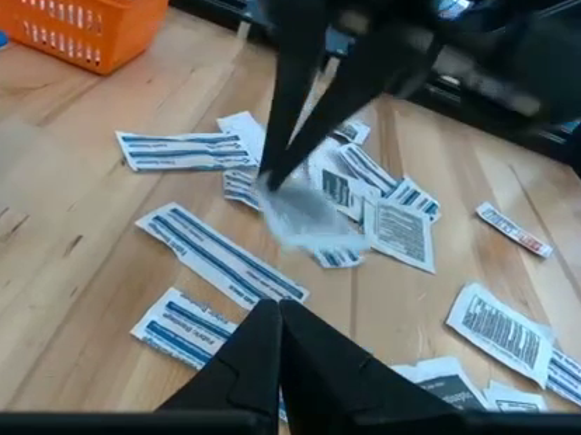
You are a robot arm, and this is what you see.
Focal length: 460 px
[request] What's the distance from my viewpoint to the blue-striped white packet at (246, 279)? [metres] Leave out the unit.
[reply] 0.226
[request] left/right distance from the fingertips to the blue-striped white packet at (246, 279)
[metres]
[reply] 0.007 to the left
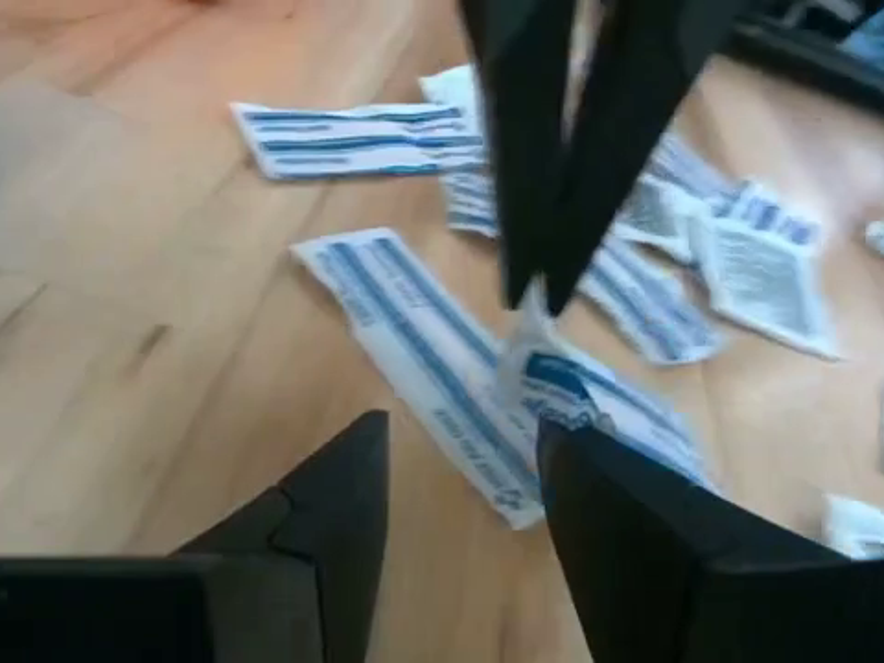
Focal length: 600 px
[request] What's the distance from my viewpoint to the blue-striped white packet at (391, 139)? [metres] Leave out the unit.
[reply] 0.207
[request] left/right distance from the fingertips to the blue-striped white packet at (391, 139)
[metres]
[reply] 0.018 to the left
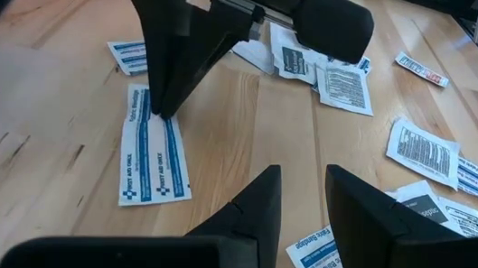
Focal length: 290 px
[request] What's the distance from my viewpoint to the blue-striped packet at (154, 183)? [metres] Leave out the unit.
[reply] 0.155
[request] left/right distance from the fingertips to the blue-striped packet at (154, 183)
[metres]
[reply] 0.076 to the left
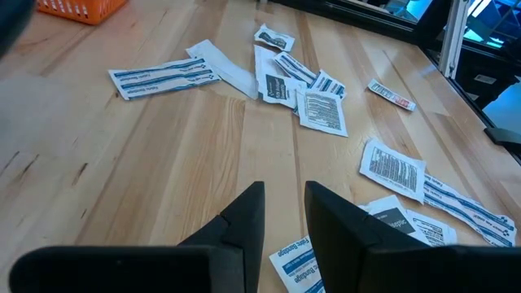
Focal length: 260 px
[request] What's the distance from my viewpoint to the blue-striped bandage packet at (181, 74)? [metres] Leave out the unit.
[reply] 0.241
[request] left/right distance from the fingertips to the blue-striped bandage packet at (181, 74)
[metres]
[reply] 0.084 to the left
